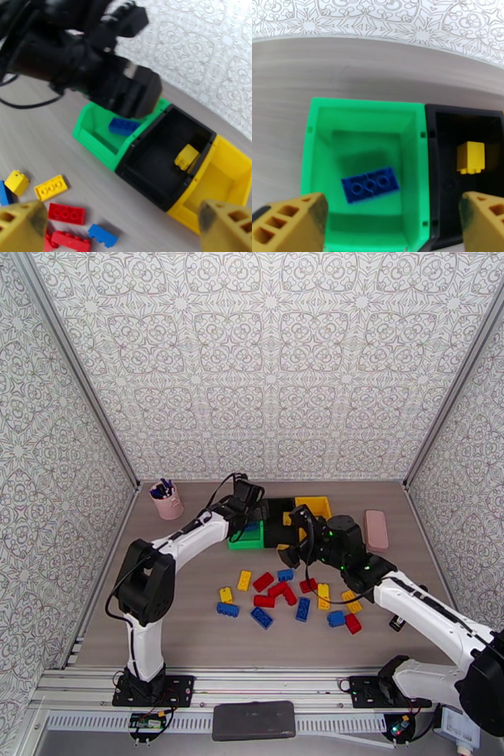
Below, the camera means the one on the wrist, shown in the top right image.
Please tell me the depth of pixel (406, 227) as seen from the camera. A rough figure will do.

About 0.18 metres.

Find out if pixel (273, 200) is farther than 0.5 metres from the camera

No.

Pixel (257, 107) or pixel (488, 112), which one's closer?

pixel (488, 112)

Which has the lower depth value, pixel (385, 234) or pixel (418, 75)?

That would be pixel (385, 234).

Let me check the distance from pixel (406, 227) to pixel (455, 213). A rough figure will do.

Best guess: 0.09 metres.

Compute the norm of the vector from pixel (257, 107) to pixel (273, 200). A rough figure will do.

Roughly 0.16 metres.

If I'm looking through this camera, how far away is pixel (455, 213)? A rough figure will do.

I'd estimate 0.21 metres.

